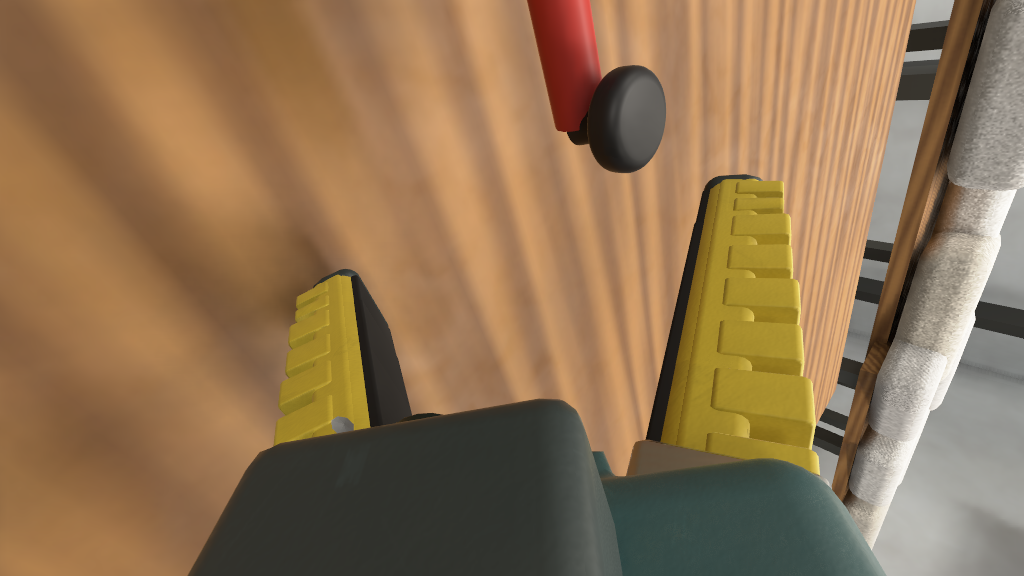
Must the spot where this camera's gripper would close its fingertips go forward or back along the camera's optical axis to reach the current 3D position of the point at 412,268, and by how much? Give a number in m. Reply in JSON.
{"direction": "forward", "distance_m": 0.038}

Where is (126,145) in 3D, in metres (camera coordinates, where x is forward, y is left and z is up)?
(0.114, 0.099, 0.037)

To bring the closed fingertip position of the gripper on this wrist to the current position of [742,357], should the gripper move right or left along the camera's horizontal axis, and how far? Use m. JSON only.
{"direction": "right", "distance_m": 0.033}

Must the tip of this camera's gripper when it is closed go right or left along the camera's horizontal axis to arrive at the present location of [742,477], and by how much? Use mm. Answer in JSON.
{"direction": "right", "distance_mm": 20}

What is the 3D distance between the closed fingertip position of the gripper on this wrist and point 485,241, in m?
0.064

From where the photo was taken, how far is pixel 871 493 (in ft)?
7.289

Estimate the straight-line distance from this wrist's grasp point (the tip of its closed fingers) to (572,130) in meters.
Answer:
0.042

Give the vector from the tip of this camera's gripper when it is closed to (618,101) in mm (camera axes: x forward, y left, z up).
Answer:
(-31, -22, 39)

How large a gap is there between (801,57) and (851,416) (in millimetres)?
2289

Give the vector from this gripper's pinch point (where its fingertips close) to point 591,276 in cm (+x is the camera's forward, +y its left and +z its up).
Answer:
(12.3, -4.3, -0.1)

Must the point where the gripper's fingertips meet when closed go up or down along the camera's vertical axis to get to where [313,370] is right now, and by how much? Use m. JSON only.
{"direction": "down", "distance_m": 0.027}

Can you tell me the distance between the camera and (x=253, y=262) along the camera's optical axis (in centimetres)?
14.1

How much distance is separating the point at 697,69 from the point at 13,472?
0.353 meters

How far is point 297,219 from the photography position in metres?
0.146

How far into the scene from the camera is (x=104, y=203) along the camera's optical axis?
114 millimetres

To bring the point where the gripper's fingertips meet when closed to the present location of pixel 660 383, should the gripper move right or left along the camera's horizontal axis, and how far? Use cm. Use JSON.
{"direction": "right", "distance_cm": 2.0}

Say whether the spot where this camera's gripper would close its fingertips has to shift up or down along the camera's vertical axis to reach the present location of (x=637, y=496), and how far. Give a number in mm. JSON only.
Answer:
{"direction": "down", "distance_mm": 31}

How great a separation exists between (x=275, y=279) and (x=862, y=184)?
0.816 meters

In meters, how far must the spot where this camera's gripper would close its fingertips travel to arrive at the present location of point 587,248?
0.120

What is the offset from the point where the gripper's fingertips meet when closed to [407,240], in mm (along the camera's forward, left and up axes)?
(33, 47, 11)
